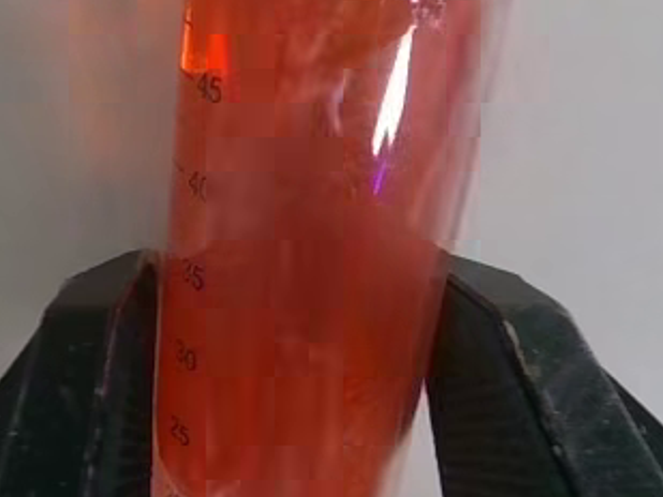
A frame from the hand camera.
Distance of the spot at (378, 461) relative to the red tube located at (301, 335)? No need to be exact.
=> 1 inch.
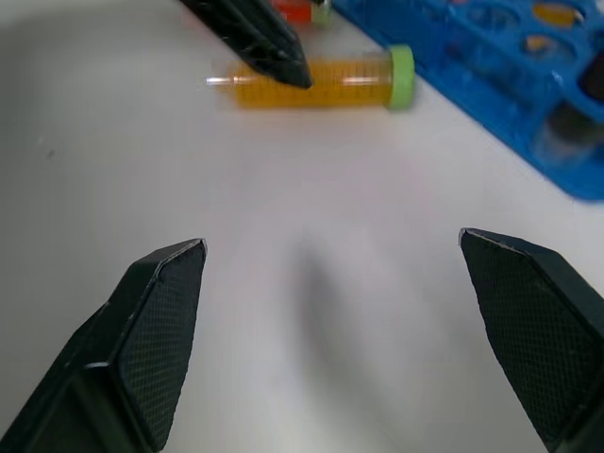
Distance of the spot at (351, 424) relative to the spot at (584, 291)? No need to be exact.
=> 4 inches.
